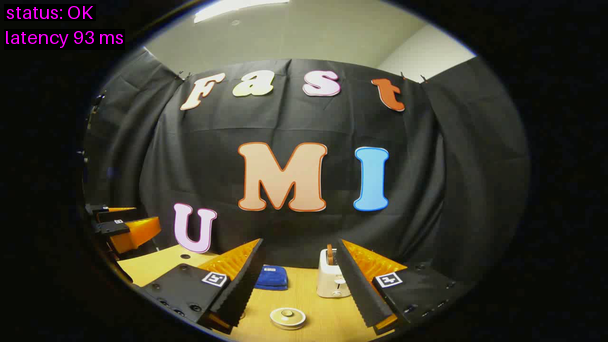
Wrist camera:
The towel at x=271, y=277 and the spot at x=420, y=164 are 87cm apart.
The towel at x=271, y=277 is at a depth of 45cm.
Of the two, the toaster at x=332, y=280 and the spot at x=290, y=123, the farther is the spot at x=290, y=123.
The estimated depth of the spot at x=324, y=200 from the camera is 63cm.
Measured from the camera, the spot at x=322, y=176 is 64cm away.
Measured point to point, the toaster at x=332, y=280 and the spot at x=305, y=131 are 66cm apart.
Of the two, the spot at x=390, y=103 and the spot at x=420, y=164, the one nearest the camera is the spot at x=420, y=164.
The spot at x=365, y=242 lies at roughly 58cm from the camera.
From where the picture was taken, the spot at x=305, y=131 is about 66cm away.
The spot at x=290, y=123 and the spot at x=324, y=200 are 42cm apart.
